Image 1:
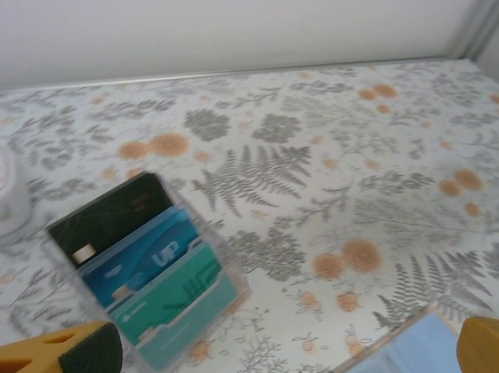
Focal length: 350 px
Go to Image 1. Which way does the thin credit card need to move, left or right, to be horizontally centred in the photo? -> Right.
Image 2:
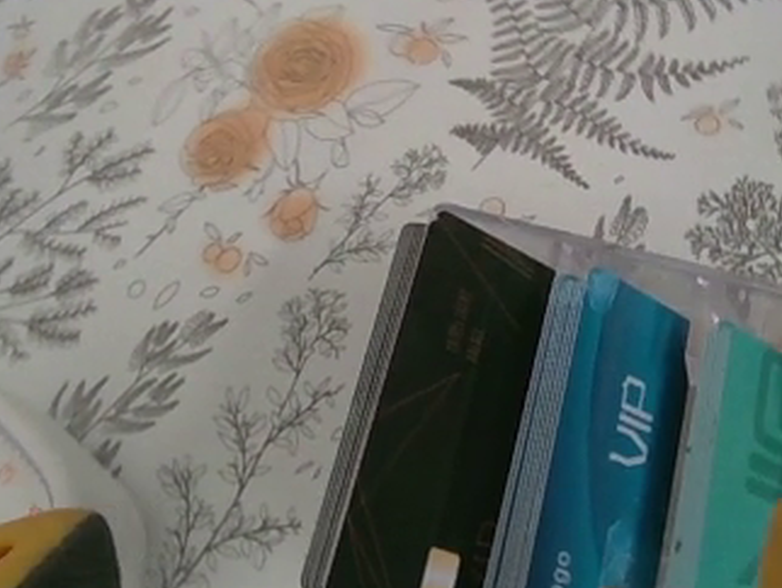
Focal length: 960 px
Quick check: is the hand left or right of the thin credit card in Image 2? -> Left.
